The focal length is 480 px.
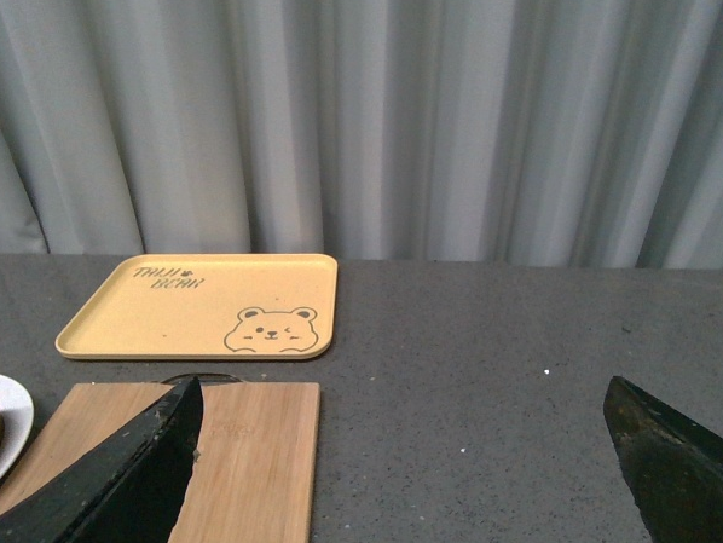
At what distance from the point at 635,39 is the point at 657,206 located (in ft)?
0.763

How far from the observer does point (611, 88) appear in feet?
1.992

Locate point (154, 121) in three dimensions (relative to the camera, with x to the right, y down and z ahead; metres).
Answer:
(-0.269, -0.194, 0.620)

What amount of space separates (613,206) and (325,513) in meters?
0.580

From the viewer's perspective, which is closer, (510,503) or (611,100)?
(510,503)

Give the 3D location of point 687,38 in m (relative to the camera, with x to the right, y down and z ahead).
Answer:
(0.375, -0.269, 0.561)

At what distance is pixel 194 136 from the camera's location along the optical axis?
623 mm

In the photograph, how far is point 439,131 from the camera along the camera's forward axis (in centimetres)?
66.7

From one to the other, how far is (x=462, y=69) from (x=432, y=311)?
0.308 meters

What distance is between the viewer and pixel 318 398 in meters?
0.446

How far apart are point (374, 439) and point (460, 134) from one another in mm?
421

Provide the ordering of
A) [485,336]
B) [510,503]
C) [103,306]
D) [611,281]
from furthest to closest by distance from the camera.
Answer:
[611,281]
[103,306]
[485,336]
[510,503]

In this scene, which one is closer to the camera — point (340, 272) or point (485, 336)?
point (485, 336)

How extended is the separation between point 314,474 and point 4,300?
0.517 metres

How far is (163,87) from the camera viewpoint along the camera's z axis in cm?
58.9

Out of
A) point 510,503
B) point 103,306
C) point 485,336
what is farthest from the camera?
point 103,306

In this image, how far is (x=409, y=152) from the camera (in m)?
0.680

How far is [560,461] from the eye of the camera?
0.404m

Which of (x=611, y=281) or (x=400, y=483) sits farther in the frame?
(x=611, y=281)

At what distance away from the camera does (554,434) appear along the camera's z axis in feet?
1.406

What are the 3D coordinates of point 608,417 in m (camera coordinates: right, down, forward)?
(0.051, 0.030, 0.099)

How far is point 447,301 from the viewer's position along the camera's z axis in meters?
0.625

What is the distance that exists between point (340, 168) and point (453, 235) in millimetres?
195
